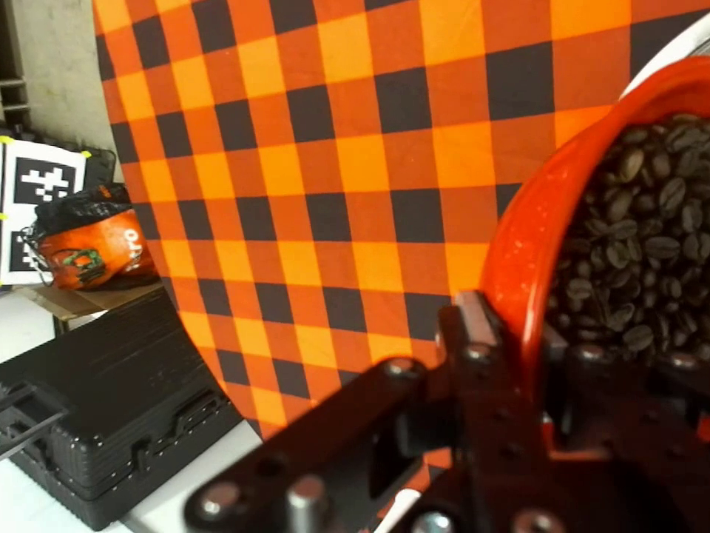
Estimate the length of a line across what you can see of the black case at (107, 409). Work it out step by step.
True span ≈ 48.3 cm
Endpoints: (62, 334), (155, 489)
Span in the image = √((155 − 62)² + (489 − 334)²) = 181 px
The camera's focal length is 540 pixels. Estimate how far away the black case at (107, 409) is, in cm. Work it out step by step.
Depth = focal length × true span ÷ span in the image = 540 × 48.3 ÷ 181 = 144.1 cm
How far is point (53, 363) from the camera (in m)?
1.39
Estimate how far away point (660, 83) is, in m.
0.15
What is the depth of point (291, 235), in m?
0.48
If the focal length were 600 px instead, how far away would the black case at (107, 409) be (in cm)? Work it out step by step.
Depth = focal length × true span ÷ span in the image = 600 × 48.3 ÷ 181 = 160.1 cm
